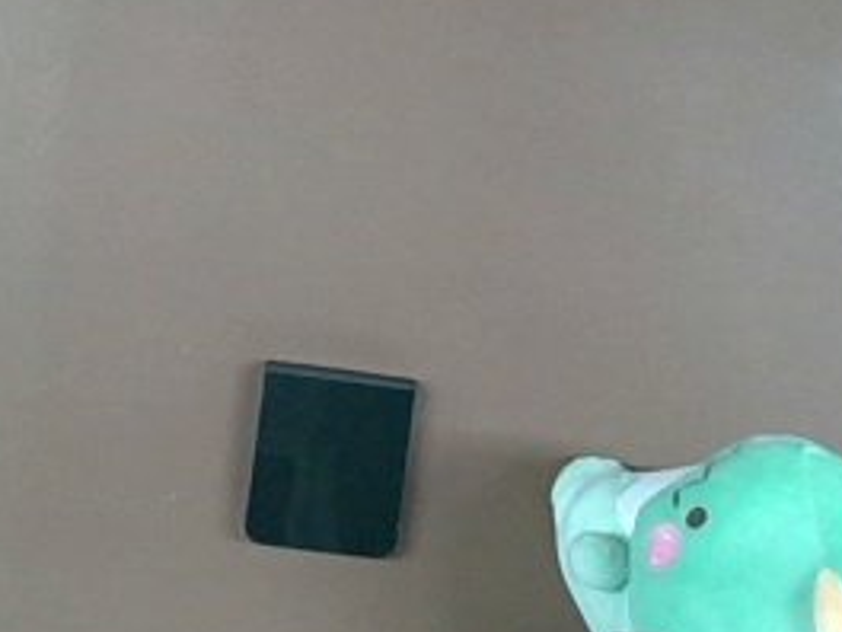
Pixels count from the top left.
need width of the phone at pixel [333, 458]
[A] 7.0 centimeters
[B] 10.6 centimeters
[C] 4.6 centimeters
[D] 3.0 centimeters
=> [A]
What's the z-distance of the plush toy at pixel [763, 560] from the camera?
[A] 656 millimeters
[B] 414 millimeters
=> [B]
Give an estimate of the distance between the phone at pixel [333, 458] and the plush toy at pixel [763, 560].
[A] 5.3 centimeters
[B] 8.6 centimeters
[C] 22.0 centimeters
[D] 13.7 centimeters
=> [C]
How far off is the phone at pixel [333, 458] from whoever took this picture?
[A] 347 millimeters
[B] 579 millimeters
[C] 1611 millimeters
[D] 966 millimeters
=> [B]
